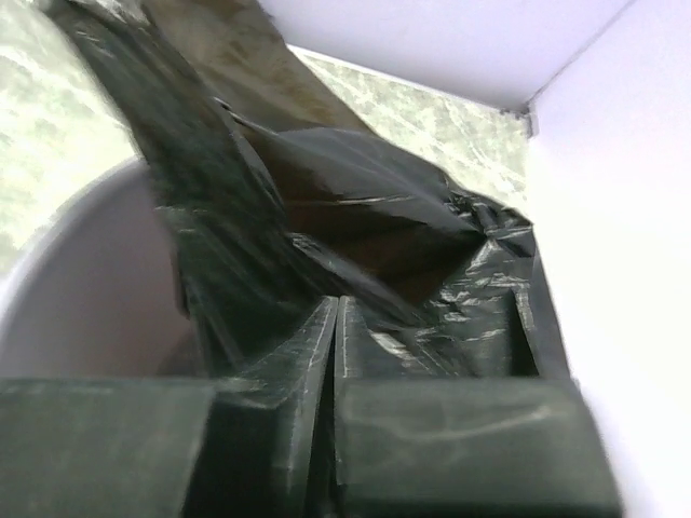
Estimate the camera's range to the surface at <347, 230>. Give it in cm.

Its depth is about 17.6cm.

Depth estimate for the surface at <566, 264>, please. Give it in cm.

I'd say 57.5cm.

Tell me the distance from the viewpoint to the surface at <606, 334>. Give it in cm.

It's roughly 50.3cm from the lens.

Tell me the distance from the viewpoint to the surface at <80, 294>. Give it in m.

Maybe 0.180m.

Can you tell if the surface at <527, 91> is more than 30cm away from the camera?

yes

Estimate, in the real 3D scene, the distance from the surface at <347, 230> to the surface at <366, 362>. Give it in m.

0.092m or so.

